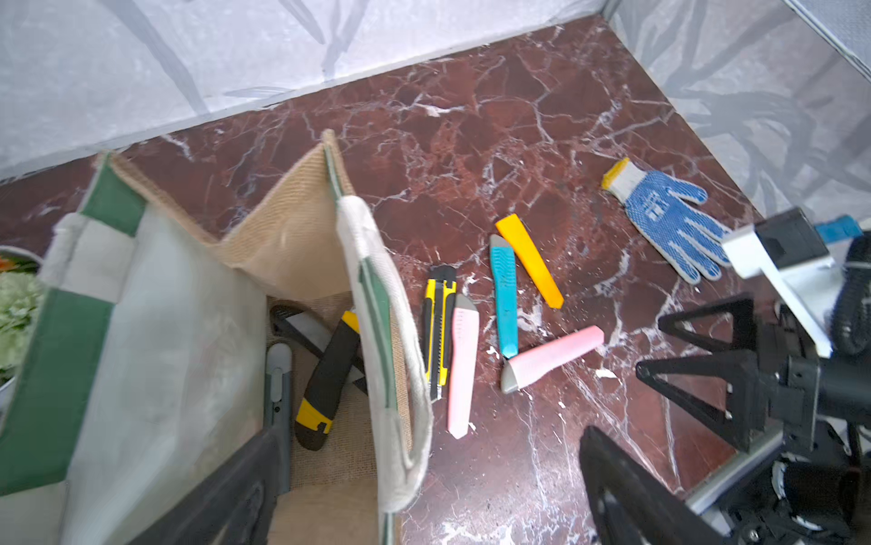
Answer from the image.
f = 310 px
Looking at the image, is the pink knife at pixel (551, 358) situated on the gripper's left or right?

Easy: right.

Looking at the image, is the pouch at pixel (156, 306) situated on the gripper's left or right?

Easy: left.

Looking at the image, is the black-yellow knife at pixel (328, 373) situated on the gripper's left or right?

Easy: left.

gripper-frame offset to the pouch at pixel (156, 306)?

In the end effector's own frame, reaching the pouch at pixel (156, 306) takes a move of 184 mm left, 23 mm down and 108 mm forward.

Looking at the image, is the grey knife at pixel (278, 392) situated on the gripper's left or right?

Easy: left.

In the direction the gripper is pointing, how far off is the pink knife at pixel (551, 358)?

About 236 mm.

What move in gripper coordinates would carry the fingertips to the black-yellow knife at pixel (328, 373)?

Move 115 mm left, 157 mm down and 188 mm forward.

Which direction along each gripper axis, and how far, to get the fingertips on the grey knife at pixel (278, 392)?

In the tool frame, the offset from the fingertips to the grey knife at pixel (278, 392) is 172 mm left, 179 mm down and 184 mm forward.

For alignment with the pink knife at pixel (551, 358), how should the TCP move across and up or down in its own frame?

The in-plane displacement from the gripper axis to the pink knife at pixel (551, 358) amounts to 150 mm right and 181 mm down.

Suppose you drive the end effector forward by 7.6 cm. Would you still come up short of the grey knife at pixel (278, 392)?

Yes.

